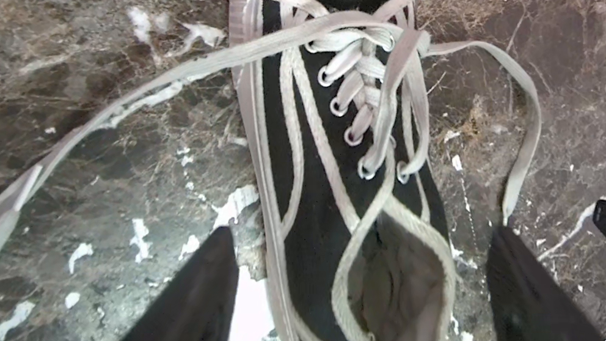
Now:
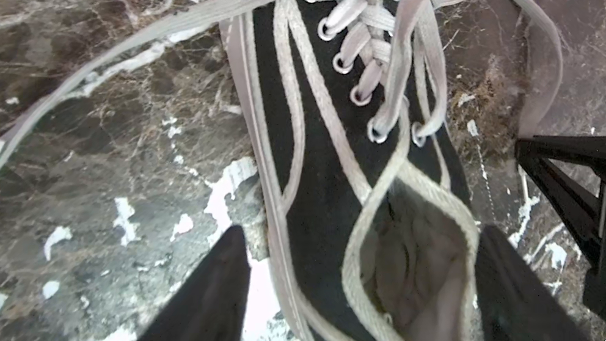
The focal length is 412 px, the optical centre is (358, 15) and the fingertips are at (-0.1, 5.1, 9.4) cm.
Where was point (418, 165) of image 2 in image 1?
[401, 200]
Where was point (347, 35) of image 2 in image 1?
[343, 82]
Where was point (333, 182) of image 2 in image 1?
[326, 212]
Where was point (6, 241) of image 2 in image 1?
[36, 255]
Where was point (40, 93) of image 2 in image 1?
[74, 124]
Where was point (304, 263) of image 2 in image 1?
[298, 284]
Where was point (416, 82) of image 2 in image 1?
[402, 124]
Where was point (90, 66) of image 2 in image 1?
[119, 102]
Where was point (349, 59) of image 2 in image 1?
[344, 104]
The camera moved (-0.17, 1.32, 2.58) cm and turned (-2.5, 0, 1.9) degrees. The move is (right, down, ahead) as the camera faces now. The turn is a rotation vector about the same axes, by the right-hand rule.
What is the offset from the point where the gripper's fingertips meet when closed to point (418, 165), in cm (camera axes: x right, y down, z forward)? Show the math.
Same point in image 1: (401, 200)
Lens distortion: small
With the camera's turn undone = (401, 200) rotated by (2.5, 0, -1.9) degrees = (406, 177)
Disparity in x = 406 - 418 = -12 px
Pixels from centre = 406 - 358 = 48 px
Depth = (focal length * move right - pixels from centre * move ahead) / disparity = (412 * (-0.17) - 48 * 2.58) / (-12) = (-70.04 - 123.84) / (-12) = -193.88 / (-12) = 16.2 cm
Right of the camera ≈ 2.3 cm
Down from the camera ≈ 5.5 cm
From the fingertips = (right, down, depth) - fingertips = (2.3, 5.5, 16.2) - (-0.1, 5.1, 9.4) = (2.4, 0.4, 6.8) cm
Would the fingertips close on that exact spot? no
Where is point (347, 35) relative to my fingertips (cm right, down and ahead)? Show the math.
Same point in image 1: (343, 82)
Lens distortion: small, but non-square pixels can throw off triangulation
Depth ≈ 16.7 cm
Right of the camera = (x - centre x) * depth / focal length = (347 - 358) * 16.7 / 412 = -0.4 cm
Down from the camera = (y - centre y) * depth / focal length = (35 - 15) * 16.7 / 412 = 0.8 cm
From the fingertips = (right, down, depth) - fingertips = (-0.4, 0.8, 16.7) - (-0.1, 5.1, 9.4) = (-0.3, -4.3, 7.3) cm
Would the fingertips close on that exact spot? no
